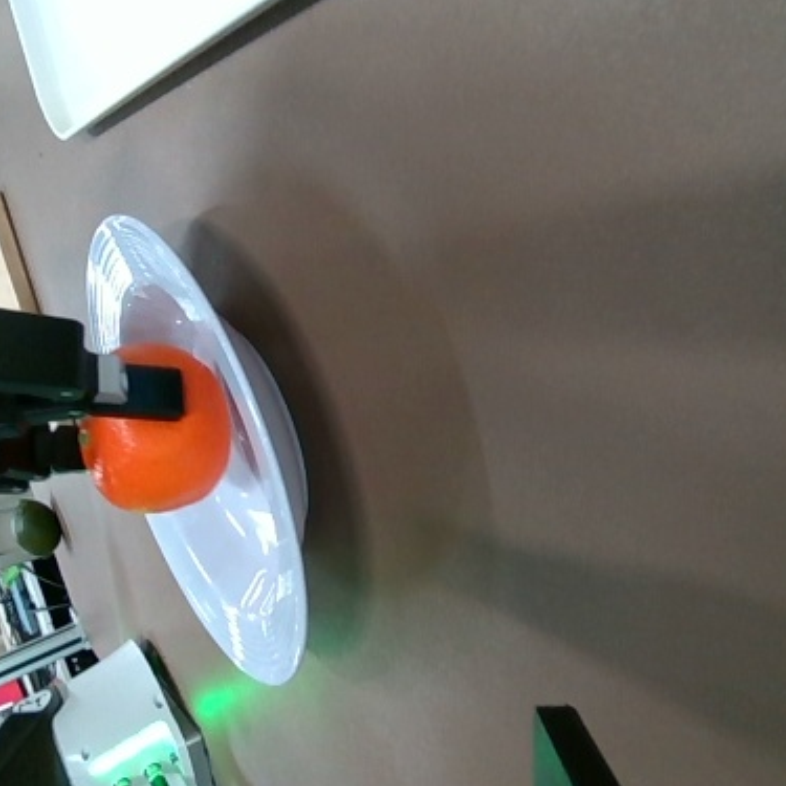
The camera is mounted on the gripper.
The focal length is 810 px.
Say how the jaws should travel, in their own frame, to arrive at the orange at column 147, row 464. 7cm to the left, 2cm up, 17cm forward
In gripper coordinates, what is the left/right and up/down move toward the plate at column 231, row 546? 5cm to the left, 3cm down
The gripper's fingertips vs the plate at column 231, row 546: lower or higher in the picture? lower
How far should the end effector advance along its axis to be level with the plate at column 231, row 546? ~24cm
